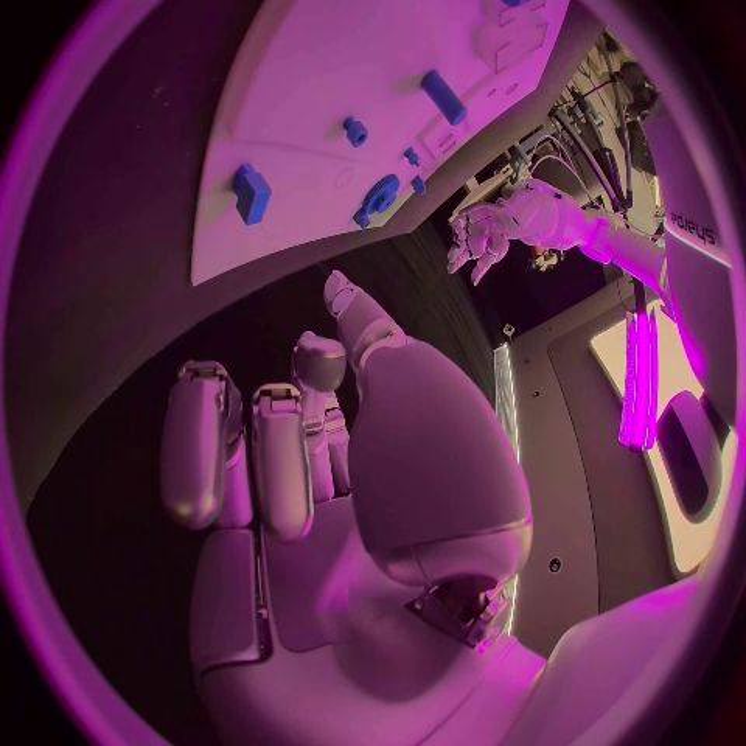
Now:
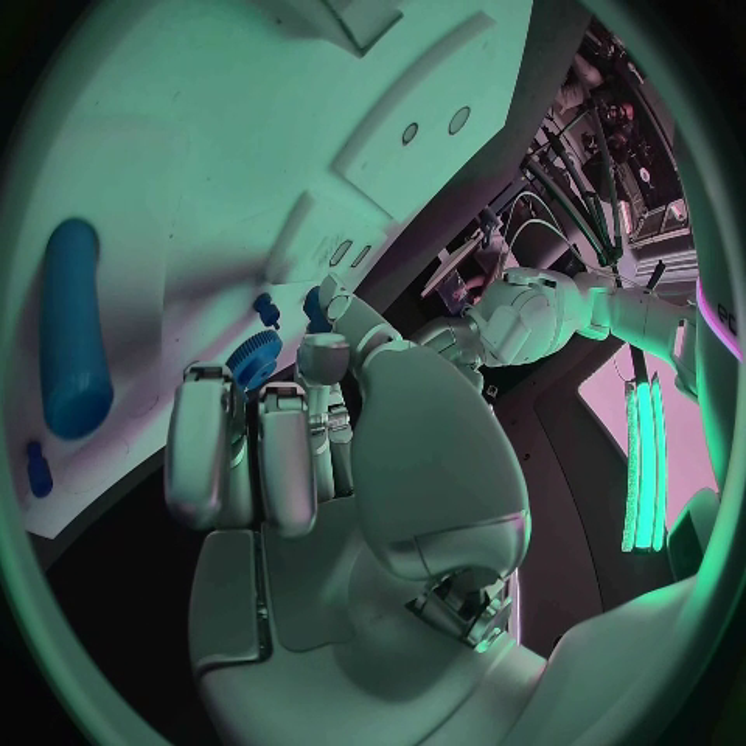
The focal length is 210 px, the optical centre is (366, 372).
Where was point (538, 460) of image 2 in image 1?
[547, 398]
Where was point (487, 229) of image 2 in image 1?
[516, 165]
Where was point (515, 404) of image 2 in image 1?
[529, 345]
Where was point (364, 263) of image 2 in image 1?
[446, 154]
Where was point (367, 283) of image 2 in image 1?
[434, 176]
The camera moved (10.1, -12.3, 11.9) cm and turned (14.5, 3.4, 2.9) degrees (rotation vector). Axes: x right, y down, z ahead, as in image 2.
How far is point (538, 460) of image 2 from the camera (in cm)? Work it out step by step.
Same point in image 1: (547, 398)
Lens distortion: too large to triangulate
Estimated depth ≈ 146.4 cm
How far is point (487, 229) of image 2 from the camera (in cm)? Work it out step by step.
Same point in image 1: (516, 165)
Lens distortion: too large to triangulate
Estimated depth ≈ 108.8 cm
